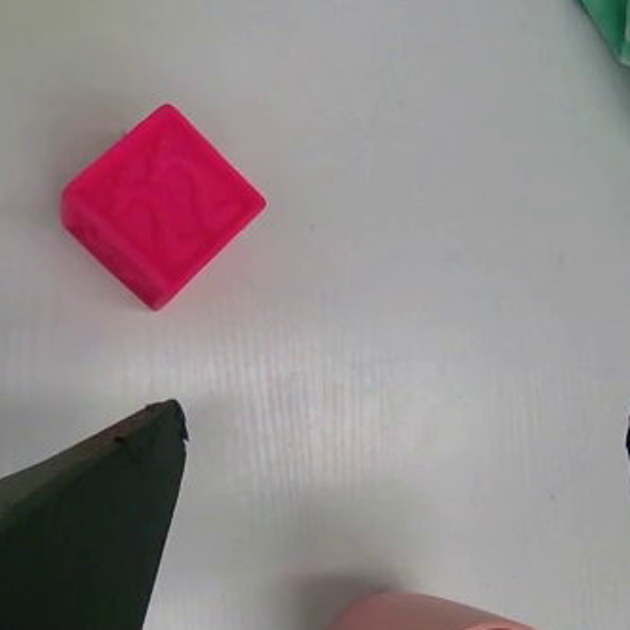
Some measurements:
Which horizontal direction in the frame should the gripper slide to get away from the bright pink cube at (x=162, y=200)? -> right
Does forward motion of 210 mm put the gripper's fingertips on the near side of the point level with the bright pink cube at (x=162, y=200)? Yes or no? -> no
